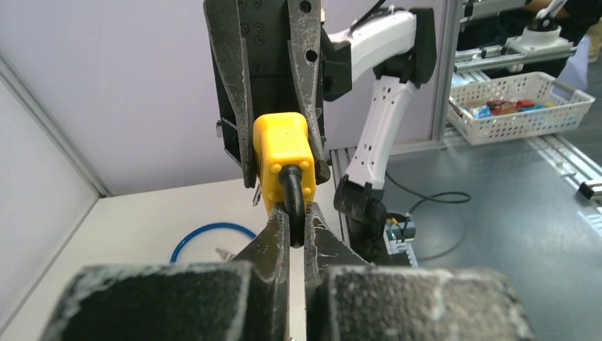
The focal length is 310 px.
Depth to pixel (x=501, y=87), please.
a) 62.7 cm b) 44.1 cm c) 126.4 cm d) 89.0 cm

d)

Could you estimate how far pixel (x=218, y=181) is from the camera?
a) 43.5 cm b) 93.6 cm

b)

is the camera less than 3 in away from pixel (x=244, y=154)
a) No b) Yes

a)

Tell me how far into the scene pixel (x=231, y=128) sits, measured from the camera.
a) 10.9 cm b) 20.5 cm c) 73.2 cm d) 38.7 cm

b)

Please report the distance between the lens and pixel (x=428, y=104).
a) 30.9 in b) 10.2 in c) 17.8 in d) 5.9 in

a)

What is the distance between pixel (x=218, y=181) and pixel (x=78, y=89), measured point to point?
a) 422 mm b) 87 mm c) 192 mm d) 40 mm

a)

